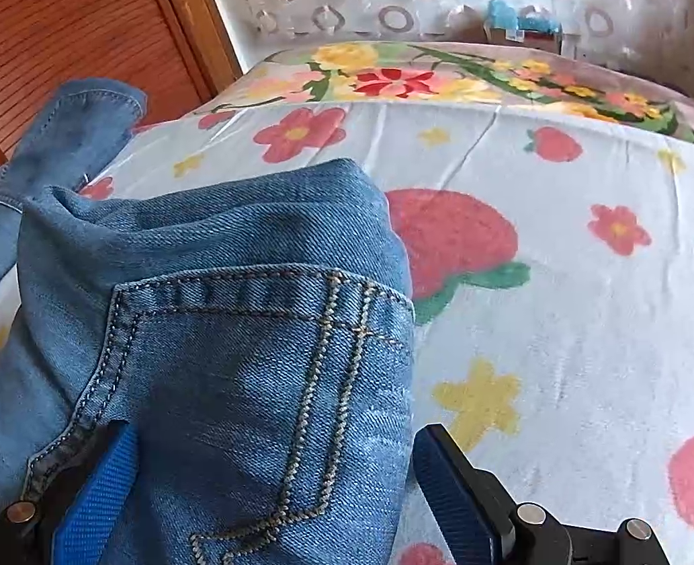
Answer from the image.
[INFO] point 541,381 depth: 16.2 cm
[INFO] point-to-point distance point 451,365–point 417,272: 5.6 cm
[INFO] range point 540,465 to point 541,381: 3.6 cm
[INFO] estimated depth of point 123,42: 78.2 cm
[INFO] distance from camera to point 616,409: 14.5 cm
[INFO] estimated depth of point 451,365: 17.5 cm
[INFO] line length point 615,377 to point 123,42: 108.2 cm
